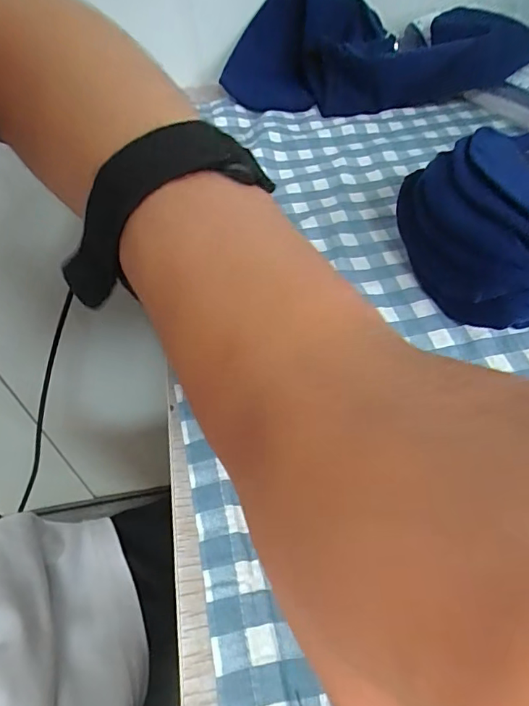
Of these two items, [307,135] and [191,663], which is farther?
[307,135]

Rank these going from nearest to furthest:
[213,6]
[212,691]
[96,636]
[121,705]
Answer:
[212,691] → [121,705] → [96,636] → [213,6]

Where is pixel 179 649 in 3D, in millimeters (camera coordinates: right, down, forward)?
(-26, 92, 152)

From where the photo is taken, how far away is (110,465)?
0.821m

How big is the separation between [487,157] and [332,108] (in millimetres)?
190

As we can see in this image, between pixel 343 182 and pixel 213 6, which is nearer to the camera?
pixel 343 182

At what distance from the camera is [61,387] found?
70.8 cm

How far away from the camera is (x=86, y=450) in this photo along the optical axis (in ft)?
2.611

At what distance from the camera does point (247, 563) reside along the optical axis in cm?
16.5

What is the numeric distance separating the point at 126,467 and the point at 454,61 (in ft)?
2.376

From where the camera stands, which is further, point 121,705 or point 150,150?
point 121,705

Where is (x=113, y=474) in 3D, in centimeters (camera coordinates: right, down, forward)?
(-26.1, 21.1, 84.0)

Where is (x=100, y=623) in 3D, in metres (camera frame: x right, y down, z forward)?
(-0.106, 0.175, 0.315)

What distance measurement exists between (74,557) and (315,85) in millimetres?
401

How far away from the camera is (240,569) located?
0.164m

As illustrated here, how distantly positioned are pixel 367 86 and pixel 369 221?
0.493 ft

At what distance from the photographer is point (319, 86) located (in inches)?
14.50

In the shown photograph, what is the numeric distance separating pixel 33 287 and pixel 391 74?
0.427m

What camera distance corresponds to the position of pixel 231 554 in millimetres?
167

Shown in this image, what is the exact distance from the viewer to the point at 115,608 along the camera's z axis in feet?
1.062

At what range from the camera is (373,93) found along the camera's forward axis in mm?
365

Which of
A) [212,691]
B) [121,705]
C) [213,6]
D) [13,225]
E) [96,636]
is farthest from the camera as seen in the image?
[13,225]

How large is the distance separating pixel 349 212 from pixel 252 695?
245mm
